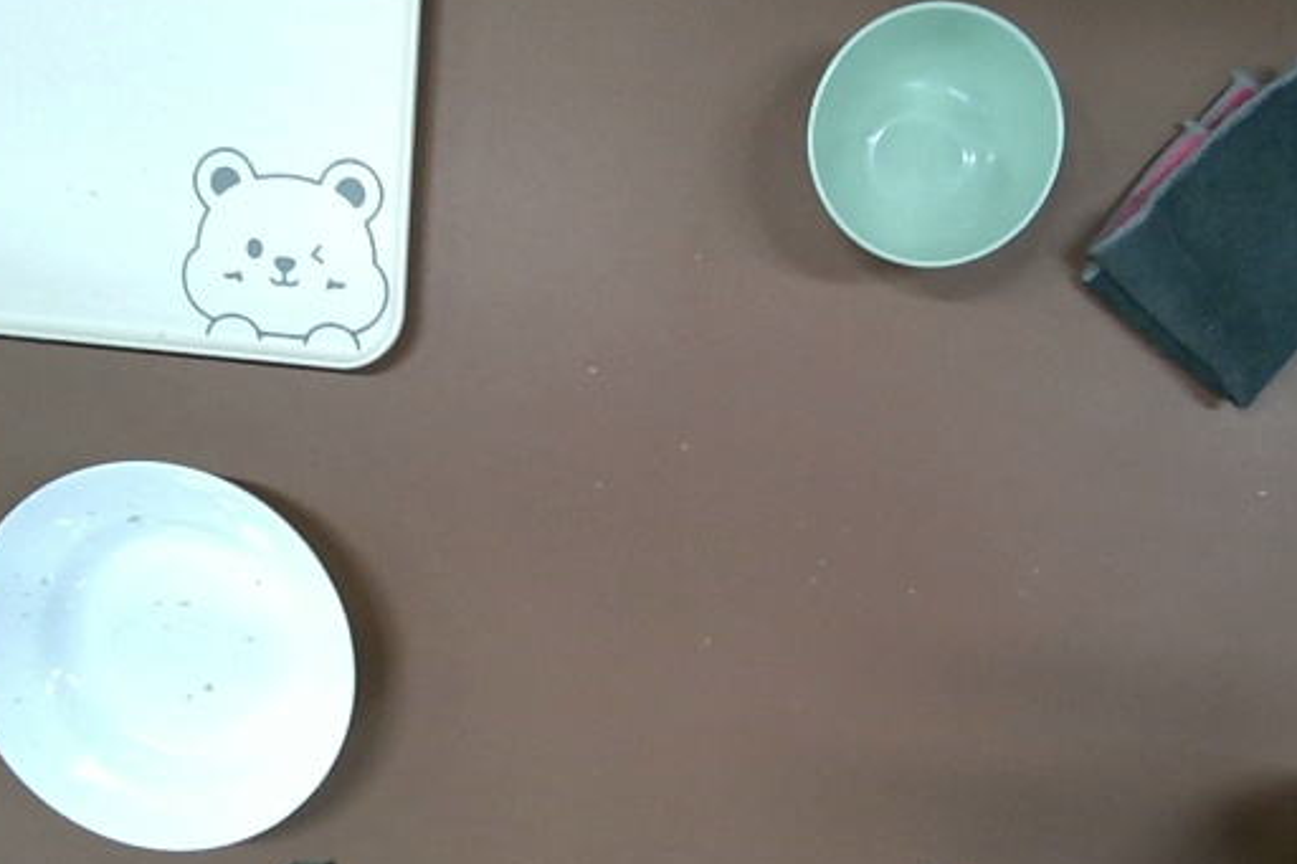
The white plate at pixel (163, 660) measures 22.6 cm across.
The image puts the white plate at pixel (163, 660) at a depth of 57.5 cm.
